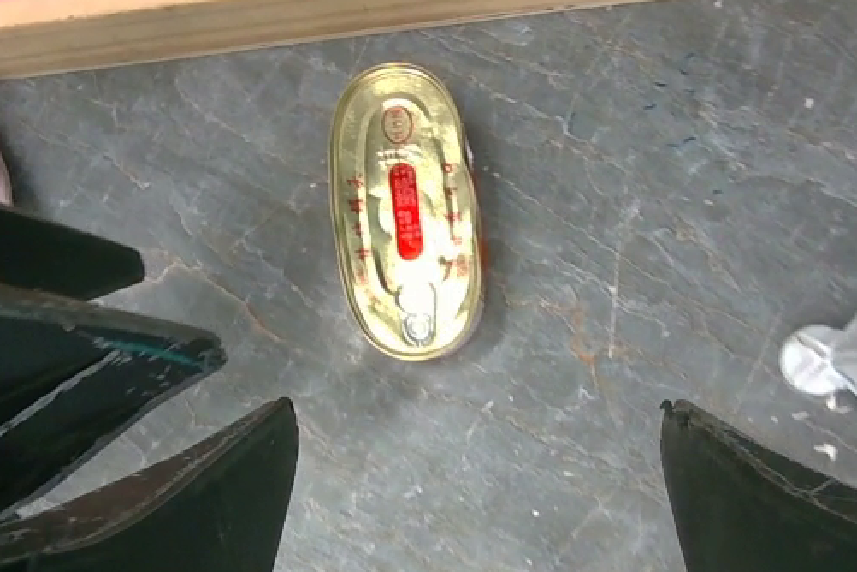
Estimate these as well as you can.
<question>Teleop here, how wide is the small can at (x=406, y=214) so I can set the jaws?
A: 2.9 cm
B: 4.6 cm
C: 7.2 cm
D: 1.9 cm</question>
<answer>C</answer>
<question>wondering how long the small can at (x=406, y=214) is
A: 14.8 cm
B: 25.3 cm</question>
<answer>A</answer>
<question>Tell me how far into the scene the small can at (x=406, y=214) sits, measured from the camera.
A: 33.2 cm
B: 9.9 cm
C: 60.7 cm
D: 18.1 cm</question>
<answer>A</answer>
